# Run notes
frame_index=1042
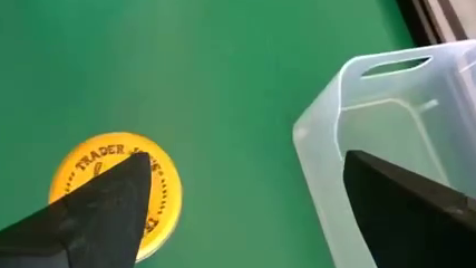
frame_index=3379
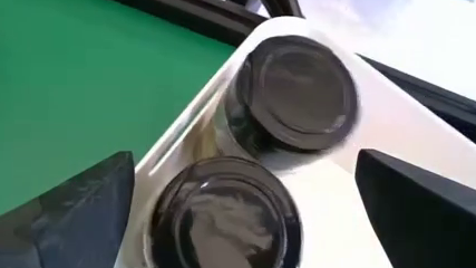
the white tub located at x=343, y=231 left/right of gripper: right
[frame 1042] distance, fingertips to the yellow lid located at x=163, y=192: 4.3 centimeters
